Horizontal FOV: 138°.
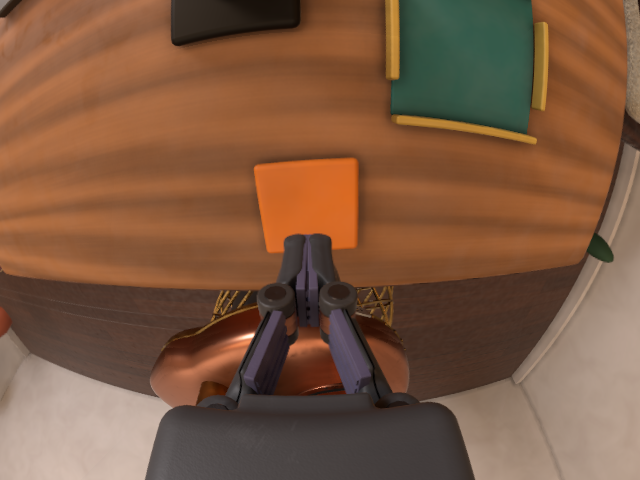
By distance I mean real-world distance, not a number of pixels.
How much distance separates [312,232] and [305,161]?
5.6 centimetres

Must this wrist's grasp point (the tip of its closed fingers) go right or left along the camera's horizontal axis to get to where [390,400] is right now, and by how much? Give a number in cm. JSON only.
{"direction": "right", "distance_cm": 2.5}

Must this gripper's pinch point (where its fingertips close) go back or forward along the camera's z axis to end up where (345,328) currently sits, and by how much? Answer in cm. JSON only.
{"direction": "back", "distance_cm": 5.0}

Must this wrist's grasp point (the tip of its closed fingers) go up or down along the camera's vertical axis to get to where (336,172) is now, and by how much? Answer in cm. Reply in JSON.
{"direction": "up", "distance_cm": 6.1}

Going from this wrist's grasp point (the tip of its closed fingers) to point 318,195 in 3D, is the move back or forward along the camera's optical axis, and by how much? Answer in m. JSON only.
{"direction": "forward", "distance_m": 0.055}

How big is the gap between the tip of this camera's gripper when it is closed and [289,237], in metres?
0.018

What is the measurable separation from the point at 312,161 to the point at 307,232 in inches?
2.19

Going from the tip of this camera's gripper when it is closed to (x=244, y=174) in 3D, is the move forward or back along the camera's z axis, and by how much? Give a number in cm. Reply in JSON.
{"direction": "forward", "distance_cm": 5.2}

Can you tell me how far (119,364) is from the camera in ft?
5.879

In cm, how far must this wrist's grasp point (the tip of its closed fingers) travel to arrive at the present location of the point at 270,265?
10.2

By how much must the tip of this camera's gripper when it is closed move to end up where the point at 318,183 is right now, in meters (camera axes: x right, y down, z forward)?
(0.005, -0.054, 0.050)

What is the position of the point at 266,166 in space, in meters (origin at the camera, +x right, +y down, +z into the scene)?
(-0.037, -0.051, 0.179)

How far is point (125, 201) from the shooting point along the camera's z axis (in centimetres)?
19.2

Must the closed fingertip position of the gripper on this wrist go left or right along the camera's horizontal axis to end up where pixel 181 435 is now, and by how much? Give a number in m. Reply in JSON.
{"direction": "left", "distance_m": 0.023}

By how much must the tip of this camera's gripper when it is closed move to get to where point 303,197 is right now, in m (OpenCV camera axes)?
(-0.006, -0.045, 0.055)

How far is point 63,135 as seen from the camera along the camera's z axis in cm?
15.1

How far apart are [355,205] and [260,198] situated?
0.070 m

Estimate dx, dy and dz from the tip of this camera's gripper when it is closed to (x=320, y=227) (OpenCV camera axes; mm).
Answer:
(6, -24, 68)

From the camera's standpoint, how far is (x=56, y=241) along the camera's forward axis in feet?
0.681

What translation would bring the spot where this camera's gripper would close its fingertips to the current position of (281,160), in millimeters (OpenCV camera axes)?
(-22, -71, 48)
